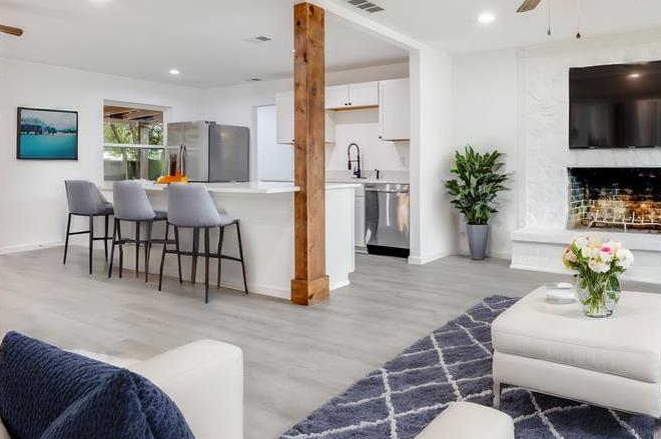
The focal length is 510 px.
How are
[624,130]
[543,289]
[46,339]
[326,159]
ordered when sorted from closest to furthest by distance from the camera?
[543,289] < [46,339] < [624,130] < [326,159]

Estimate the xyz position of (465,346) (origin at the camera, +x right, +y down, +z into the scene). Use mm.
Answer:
(836, 775, 3116)

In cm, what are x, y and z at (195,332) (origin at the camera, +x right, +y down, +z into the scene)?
(-89, 75, 363)

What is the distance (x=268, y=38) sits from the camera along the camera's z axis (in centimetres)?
556

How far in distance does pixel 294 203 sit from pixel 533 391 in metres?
2.44

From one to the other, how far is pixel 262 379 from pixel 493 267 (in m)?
3.42

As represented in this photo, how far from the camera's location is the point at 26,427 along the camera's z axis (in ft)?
2.67

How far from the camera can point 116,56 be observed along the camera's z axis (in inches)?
261

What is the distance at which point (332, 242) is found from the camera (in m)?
4.66

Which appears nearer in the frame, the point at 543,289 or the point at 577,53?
the point at 543,289

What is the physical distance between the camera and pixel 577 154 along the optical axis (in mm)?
5398

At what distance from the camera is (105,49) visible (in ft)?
20.5

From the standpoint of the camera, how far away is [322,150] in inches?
171

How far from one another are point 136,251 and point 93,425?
16.4ft

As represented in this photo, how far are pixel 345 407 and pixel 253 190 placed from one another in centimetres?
233

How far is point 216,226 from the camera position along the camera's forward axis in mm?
4404

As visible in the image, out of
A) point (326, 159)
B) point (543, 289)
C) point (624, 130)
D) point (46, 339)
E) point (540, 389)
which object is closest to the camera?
point (540, 389)

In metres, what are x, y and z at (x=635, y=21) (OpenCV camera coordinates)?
(2.98, -1.93, 4.50)

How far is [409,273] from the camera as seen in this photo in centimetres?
530

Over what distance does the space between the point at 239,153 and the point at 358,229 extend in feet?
9.19

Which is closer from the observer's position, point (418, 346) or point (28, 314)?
point (418, 346)

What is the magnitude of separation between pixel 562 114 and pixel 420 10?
222cm

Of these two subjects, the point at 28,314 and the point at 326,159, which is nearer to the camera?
the point at 28,314
